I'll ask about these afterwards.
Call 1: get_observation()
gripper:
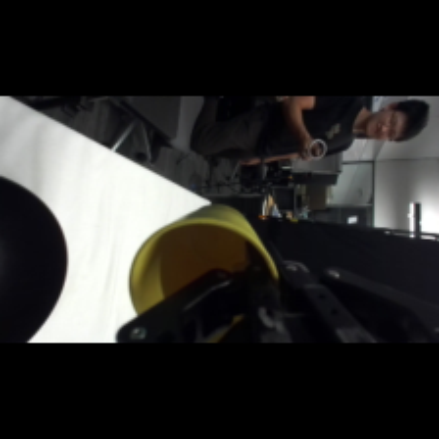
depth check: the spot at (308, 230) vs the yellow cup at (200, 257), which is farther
I'd go with the spot at (308, 230).
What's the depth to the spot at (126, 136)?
Approximately 126.2 centimeters.
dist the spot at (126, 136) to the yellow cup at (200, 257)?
Close to 127.2 centimeters.
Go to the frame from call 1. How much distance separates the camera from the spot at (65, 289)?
Estimated at 32.0 centimeters.
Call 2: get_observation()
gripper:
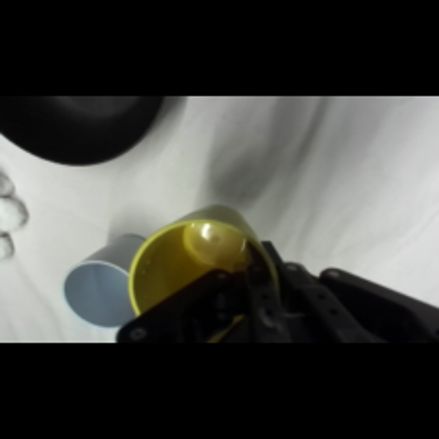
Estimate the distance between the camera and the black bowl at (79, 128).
I'd say 23.9 centimeters.
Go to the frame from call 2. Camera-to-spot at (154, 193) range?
It's about 27.1 centimeters away.
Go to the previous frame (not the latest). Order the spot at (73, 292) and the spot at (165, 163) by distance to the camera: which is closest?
The spot at (73, 292) is closer to the camera.
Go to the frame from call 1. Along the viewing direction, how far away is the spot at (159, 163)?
160.1 centimeters from the camera.
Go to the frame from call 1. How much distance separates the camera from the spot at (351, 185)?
Roughly 331.4 centimeters.
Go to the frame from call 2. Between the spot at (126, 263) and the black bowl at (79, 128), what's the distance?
Looks like 14.5 centimeters.
